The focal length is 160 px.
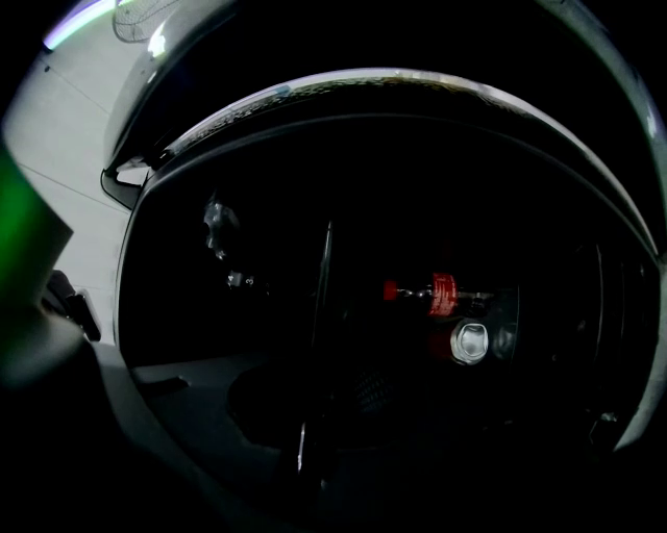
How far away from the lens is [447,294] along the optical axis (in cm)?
16.6

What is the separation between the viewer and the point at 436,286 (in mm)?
174

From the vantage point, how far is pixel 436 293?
0.563 ft

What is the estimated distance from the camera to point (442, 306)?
0.169 metres

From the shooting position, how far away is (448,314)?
172 mm
